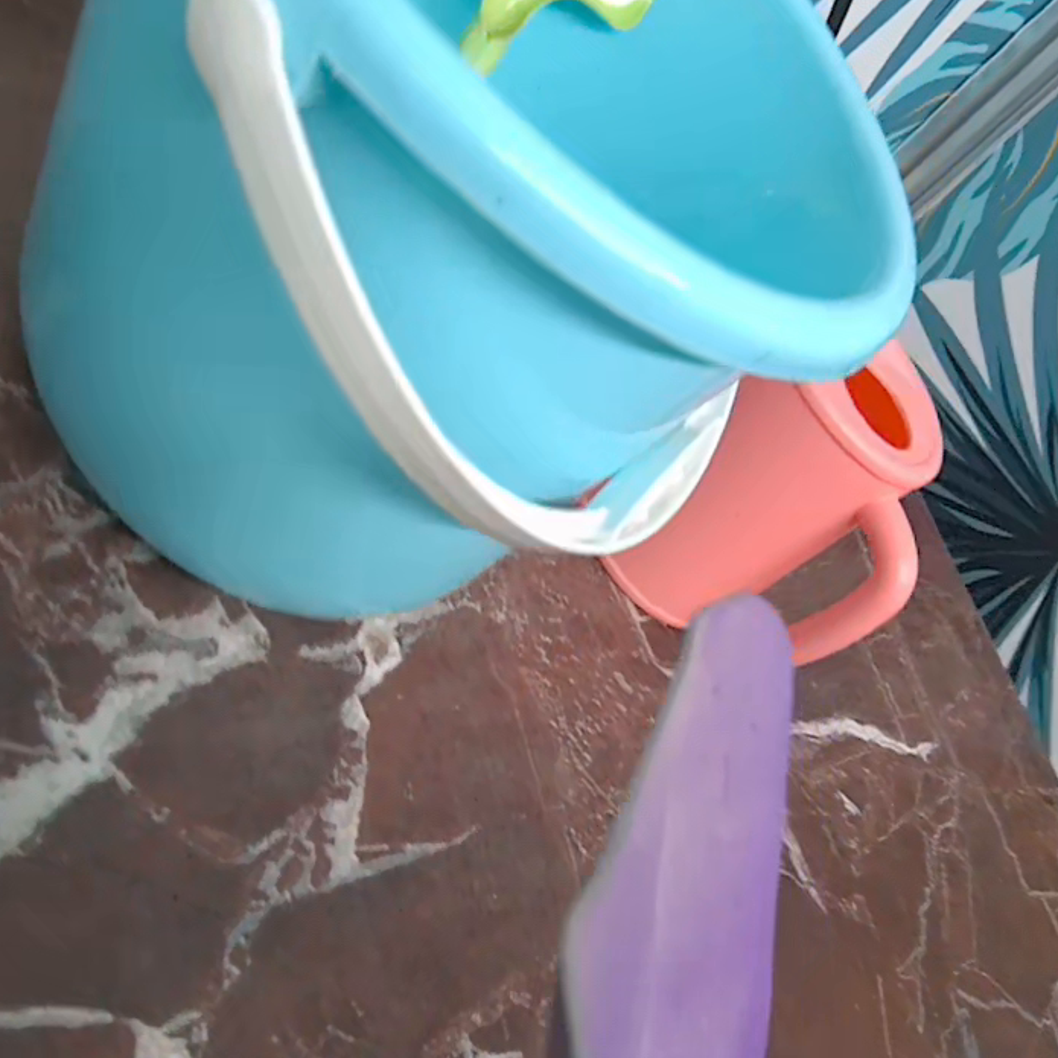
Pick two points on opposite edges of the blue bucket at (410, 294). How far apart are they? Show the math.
Real size ≈ 22.0 cm
Opposite edges: (50, 149), (886, 149)
Size in the image = 886 − 50 = 836 px
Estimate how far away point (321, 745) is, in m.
0.307
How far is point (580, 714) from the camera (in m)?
0.384
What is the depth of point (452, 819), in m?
0.325
